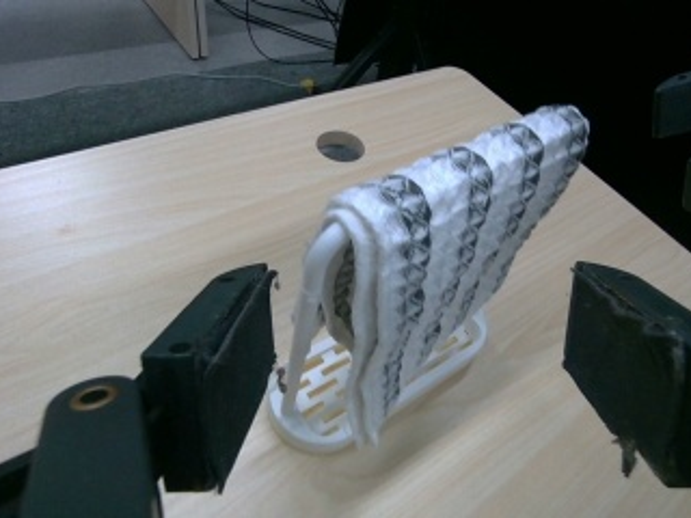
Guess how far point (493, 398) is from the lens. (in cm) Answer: Around 33.0 cm.
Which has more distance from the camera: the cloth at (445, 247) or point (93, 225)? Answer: Point (93, 225).
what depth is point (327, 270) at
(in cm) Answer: Around 15.7 cm.
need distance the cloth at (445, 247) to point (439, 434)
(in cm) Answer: Around 18.1 cm.
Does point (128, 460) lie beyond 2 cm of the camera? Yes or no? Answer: Yes.
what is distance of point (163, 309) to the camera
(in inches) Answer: Around 13.3 in.
